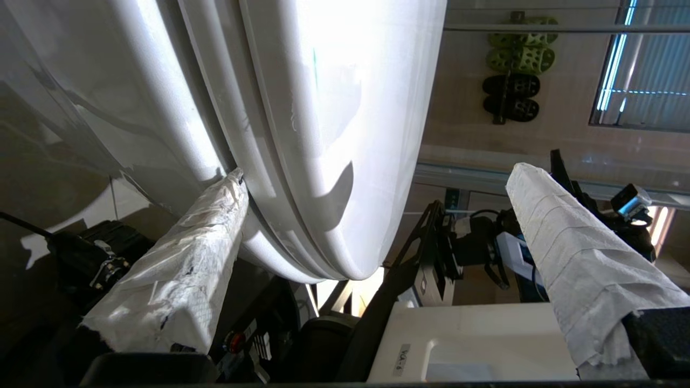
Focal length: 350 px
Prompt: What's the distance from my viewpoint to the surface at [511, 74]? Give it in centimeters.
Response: 140.7 centimetres.

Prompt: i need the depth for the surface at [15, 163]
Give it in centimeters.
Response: 39.8 centimetres.

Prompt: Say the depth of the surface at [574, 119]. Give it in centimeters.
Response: 139.5 centimetres.

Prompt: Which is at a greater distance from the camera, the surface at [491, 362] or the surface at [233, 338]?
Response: The surface at [233, 338].

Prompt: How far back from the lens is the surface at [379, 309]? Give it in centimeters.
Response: 44.0 centimetres.

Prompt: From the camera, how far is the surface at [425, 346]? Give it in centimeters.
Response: 36.3 centimetres.

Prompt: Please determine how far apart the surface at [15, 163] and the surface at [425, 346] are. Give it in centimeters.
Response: 50.4 centimetres.

